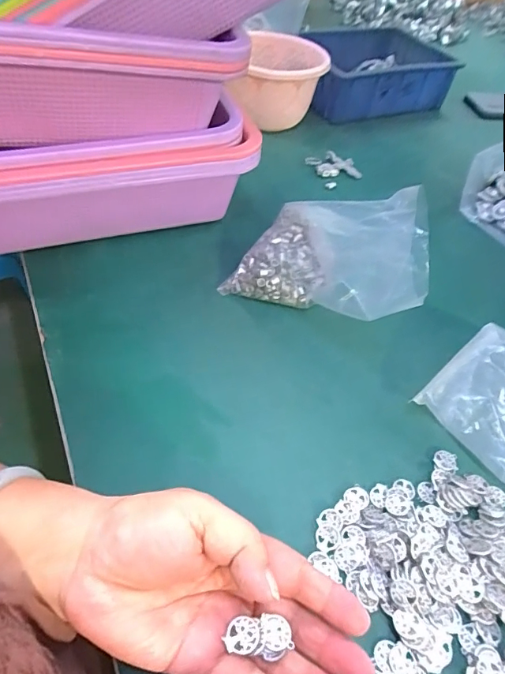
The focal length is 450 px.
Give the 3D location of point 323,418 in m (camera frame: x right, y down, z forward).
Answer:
(0.054, 0.062, 0.340)

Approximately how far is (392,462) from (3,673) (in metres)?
0.252

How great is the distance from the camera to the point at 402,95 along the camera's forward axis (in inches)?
27.21

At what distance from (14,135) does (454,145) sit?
58.9 centimetres

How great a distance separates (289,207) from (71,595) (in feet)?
1.181

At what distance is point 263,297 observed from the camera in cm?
40.8

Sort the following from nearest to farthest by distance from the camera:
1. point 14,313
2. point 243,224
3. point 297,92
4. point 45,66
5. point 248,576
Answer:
1. point 248,576
2. point 45,66
3. point 243,224
4. point 297,92
5. point 14,313

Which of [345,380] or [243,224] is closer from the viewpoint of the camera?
[345,380]

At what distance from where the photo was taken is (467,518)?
0.291 metres

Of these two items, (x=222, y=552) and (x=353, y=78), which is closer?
(x=222, y=552)

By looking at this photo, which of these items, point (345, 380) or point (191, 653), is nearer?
point (191, 653)

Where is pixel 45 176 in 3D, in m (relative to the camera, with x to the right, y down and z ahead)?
(-0.164, -0.127, 0.354)

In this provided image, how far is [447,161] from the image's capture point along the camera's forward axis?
634 mm

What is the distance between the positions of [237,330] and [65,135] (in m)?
0.210

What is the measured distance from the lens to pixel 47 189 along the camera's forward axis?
1.164 ft

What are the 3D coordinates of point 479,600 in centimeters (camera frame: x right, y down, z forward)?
(13.0, 15.1, 25.7)

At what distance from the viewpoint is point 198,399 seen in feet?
1.129

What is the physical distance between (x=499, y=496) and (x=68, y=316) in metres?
0.357

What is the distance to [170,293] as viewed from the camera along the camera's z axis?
41.1cm

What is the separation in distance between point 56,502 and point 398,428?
239 millimetres

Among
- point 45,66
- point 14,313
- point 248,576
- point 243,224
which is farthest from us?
point 14,313

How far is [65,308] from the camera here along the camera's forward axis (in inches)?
15.17

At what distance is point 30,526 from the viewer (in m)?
0.209
